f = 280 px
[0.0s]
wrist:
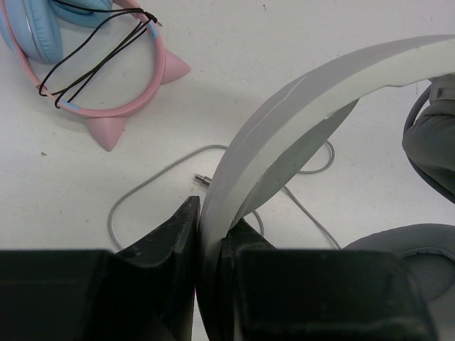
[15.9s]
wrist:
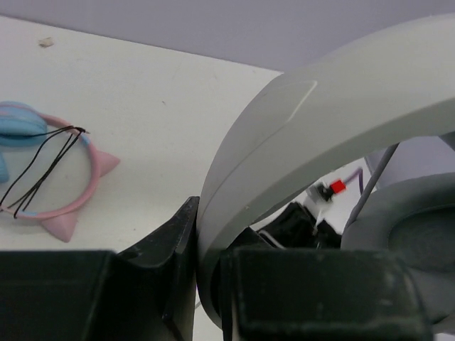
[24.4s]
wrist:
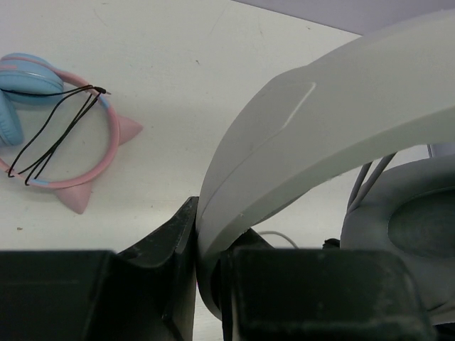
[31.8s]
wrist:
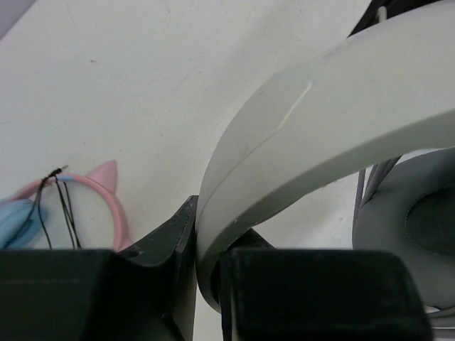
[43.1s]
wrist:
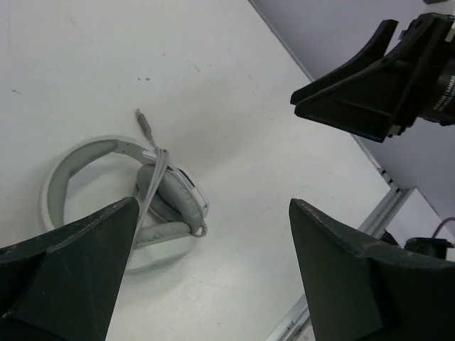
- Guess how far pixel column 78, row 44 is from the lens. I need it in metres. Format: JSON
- {"answer_m": 0.483}
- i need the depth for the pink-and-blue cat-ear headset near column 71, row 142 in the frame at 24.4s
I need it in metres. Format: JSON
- {"answer_m": 0.440}
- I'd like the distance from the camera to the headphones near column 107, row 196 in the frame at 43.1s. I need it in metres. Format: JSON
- {"answer_m": 0.414}
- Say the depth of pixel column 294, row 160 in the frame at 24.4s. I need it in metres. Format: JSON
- {"answer_m": 0.068}
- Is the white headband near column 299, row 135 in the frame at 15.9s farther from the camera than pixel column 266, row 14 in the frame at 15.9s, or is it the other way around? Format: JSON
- {"answer": "pixel column 266, row 14 in the frame at 15.9s"}
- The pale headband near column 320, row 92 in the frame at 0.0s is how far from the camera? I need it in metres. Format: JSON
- {"answer_m": 0.075}
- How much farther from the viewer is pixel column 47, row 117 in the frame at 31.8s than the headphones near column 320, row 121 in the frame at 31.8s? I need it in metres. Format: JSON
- {"answer_m": 0.394}
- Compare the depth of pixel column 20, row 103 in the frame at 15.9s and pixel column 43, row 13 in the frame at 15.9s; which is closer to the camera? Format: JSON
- {"answer": "pixel column 20, row 103 in the frame at 15.9s"}
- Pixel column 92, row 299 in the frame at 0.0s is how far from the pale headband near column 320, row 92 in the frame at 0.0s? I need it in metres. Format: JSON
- {"answer_m": 0.069}
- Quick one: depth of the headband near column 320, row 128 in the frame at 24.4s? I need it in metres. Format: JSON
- {"answer_m": 0.066}
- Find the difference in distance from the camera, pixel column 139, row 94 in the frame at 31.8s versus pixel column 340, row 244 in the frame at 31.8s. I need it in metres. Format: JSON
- {"answer_m": 0.064}
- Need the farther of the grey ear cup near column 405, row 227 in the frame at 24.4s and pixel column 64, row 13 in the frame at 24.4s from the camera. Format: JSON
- {"answer": "pixel column 64, row 13 in the frame at 24.4s"}
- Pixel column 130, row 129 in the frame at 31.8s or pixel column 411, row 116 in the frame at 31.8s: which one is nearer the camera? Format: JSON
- {"answer": "pixel column 411, row 116 in the frame at 31.8s"}
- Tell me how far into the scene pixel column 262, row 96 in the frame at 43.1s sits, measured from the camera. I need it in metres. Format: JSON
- {"answer_m": 0.621}
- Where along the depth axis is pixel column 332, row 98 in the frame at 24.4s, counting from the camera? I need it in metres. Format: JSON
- {"answer_m": 0.068}
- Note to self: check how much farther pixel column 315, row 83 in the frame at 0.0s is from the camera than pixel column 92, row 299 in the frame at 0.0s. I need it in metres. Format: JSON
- {"answer_m": 0.046}
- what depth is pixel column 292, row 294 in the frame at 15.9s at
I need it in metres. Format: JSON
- {"answer_m": 0.031}
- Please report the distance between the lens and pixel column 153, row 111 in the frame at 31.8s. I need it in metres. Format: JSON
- {"answer_m": 0.440}
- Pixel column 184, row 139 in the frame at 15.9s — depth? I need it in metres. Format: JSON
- {"answer_m": 0.613}
